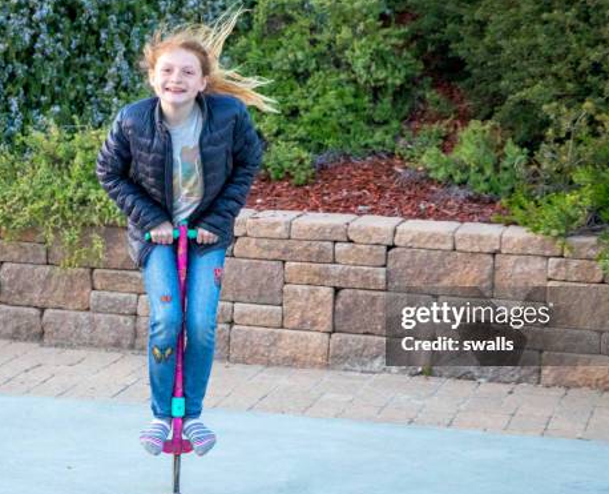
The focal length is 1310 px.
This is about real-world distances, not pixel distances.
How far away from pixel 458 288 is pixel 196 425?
7.96 ft

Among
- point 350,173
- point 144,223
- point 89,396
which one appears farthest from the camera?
point 350,173

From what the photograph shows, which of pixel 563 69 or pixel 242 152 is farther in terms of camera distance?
pixel 563 69

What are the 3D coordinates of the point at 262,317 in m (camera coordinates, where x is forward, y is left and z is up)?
(7.08, 0.23, -0.38)

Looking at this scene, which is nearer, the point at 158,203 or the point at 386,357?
the point at 158,203

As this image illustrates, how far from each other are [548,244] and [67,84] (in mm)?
3393

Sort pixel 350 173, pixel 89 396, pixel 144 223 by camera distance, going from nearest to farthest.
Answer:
1. pixel 144 223
2. pixel 89 396
3. pixel 350 173

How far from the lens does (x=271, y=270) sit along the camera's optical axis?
704 cm

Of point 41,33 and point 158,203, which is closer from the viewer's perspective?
point 158,203

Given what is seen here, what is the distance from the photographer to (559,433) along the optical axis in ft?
19.6

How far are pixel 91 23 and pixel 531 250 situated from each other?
3.53 meters

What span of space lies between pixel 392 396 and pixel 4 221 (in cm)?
240

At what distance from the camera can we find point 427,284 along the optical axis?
6.86m

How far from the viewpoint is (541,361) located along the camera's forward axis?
22.4ft

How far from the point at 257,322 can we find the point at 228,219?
2.30 metres

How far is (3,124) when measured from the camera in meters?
8.12

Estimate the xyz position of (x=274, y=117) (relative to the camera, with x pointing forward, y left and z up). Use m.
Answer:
(8.17, 0.19, 0.81)

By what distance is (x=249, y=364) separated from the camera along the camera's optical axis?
712cm

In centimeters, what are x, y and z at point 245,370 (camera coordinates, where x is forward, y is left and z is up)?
(699, 31, -66)

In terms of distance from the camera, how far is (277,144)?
7.97 metres

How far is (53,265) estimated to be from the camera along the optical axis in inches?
290

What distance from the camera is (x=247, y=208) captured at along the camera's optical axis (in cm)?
731

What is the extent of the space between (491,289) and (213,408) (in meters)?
1.60
